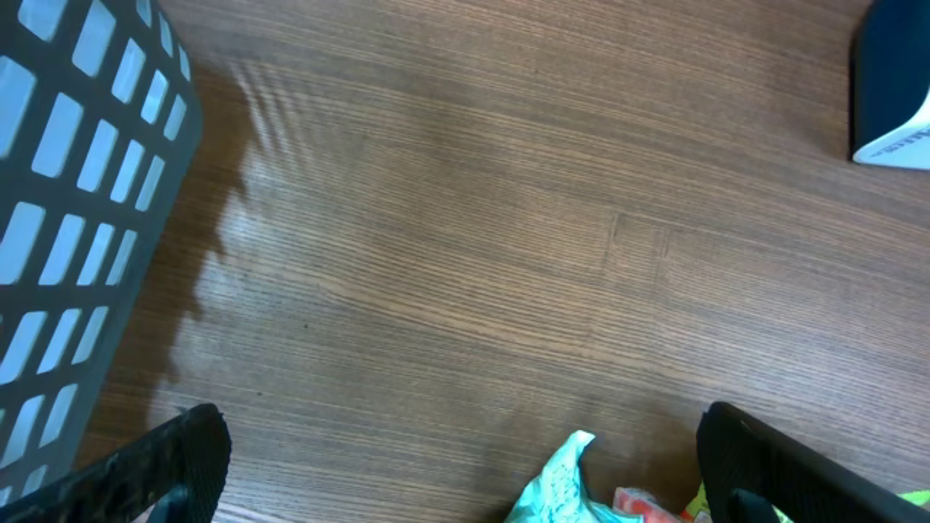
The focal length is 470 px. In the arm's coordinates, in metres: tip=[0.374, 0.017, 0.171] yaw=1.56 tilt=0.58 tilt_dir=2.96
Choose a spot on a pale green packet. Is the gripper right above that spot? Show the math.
Pale green packet: pixel (554, 500)
Spot straight below the gripper: (429, 356)
Error right in the picture ≈ 0.066 m
Error up in the picture ≈ -0.074 m
Picture right, in the arm's axes = (cos(yaw), sin(yaw)) = (cos(1.56), sin(1.56)) = (0.011, 1.000)
Picture up, in the arm's axes = (-sin(yaw), cos(yaw)) = (-1.000, 0.011)
Move = error right × picture right + error up × picture up = 0.066 × (0.011, 1.000) + (-0.074) × (-1.000, 0.011) = (0.075, 0.065) m
New position = tip + move = (0.374, 0.017) + (0.075, 0.065) = (0.449, 0.082) m
Length of the move = √(0.075² + 0.065²) = 0.099 m
Lined up (within 0.02 m)? 0.099 ≥ 0.02, so no
